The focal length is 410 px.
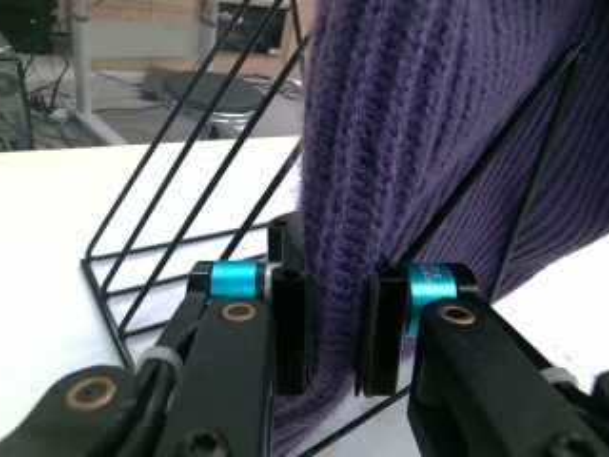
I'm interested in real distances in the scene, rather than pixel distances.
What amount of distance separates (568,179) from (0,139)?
1665 millimetres

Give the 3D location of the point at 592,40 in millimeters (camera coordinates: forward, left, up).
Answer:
(110, -74, 48)

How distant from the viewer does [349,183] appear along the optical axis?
8.2cm

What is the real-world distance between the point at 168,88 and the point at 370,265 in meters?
1.210

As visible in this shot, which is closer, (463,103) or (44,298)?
(463,103)

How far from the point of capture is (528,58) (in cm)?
9.8

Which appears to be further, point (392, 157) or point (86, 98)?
point (86, 98)

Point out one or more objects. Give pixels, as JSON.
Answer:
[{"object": "black wire rack", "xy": [166, 250]}]

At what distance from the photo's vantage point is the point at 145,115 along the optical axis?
1978 millimetres

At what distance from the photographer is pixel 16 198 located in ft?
0.951

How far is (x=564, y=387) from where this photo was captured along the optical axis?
63 mm

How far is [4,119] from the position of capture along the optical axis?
1336mm

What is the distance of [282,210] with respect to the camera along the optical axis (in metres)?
0.351

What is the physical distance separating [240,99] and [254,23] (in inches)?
69.68

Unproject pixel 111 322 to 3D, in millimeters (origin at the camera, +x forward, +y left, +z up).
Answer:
(217, 105, -51)

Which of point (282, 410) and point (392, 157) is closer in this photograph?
point (392, 157)

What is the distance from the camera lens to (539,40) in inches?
3.88

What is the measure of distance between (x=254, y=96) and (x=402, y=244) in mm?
1253
